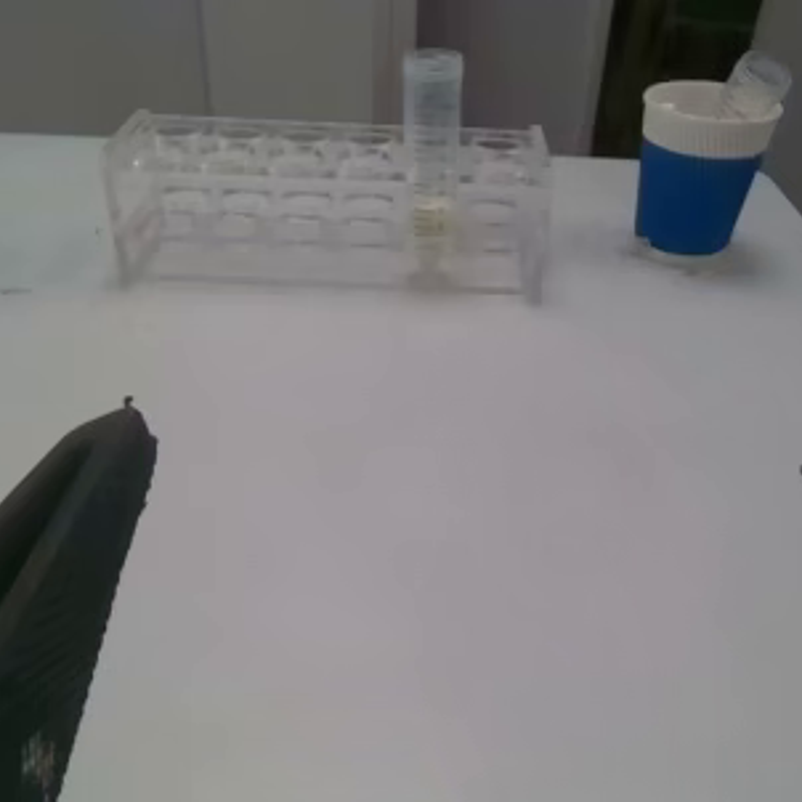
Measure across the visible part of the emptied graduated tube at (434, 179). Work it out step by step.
Real size ≈ 11.4 cm
Endpoints: (434, 49), (434, 274)
Size in the image = 274 - 49 = 225 px
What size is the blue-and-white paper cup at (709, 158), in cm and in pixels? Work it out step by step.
Real size ≈ 10.4 cm
Endpoints: (703, 253), (714, 83)
Size in the image = √((714 - 703)² + (253 - 83)²) = 170 px
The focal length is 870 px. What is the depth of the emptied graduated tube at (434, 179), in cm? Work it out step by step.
Distance from the camera = focal length · real size / size in the image = 870 · 11.4 / 225 = 44.1 cm
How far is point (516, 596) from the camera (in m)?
0.313
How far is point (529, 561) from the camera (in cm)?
32.7
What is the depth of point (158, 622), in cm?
29.8
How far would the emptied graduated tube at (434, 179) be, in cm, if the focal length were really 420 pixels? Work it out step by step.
Distance from the camera = focal length · real size / size in the image = 420 · 11.4 / 225 = 21.3 cm
